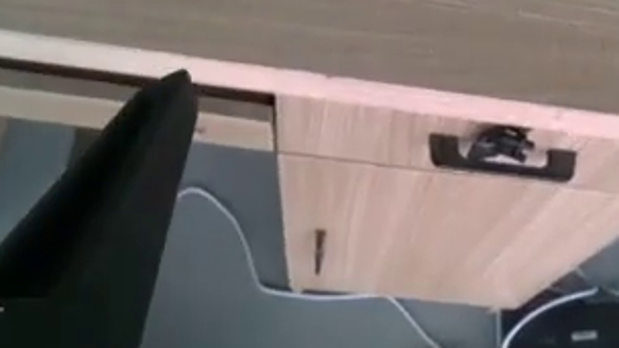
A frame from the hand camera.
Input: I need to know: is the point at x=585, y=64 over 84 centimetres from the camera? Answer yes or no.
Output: no
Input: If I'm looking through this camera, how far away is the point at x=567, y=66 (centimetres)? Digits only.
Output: 39.6
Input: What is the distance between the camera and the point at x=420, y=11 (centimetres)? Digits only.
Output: 40.1
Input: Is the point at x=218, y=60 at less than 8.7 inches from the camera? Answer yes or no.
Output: no
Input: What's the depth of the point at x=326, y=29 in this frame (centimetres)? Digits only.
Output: 39.3
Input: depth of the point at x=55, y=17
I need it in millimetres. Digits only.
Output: 392
